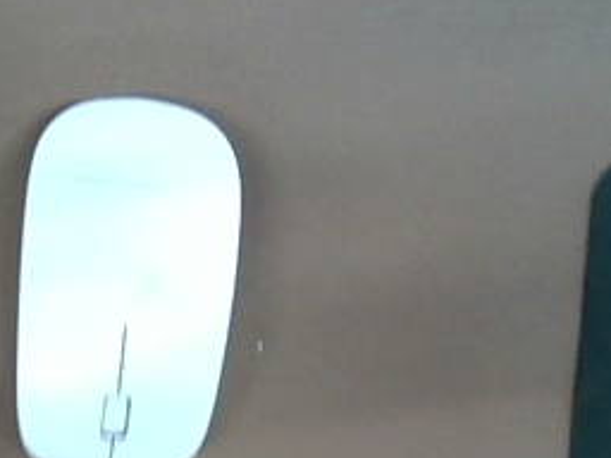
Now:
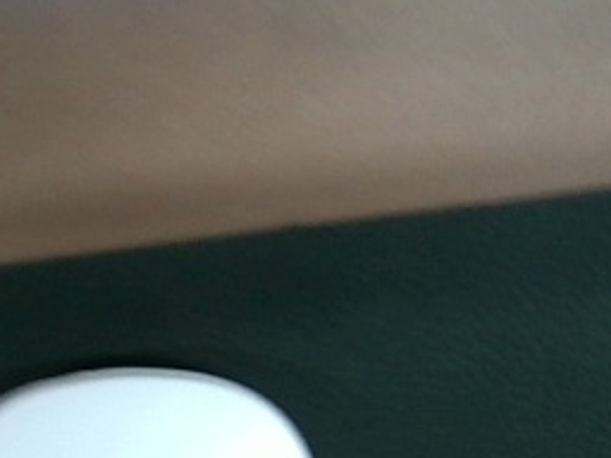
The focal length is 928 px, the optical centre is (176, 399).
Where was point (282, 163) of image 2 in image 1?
out of view
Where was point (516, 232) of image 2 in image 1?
out of view
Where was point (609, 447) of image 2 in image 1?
out of view
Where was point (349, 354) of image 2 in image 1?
out of view
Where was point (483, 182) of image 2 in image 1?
out of view
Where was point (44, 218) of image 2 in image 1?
out of view
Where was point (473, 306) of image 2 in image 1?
out of view
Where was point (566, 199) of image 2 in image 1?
out of view
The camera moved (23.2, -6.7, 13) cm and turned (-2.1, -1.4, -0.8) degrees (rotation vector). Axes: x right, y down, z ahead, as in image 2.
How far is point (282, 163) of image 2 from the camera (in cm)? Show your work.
In image 1: out of view, so can't triangulate
Depth by eye ≈ 13.1 cm
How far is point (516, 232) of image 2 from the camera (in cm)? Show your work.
In image 1: out of view, so can't triangulate
Depth by eye ≈ 13.8 cm
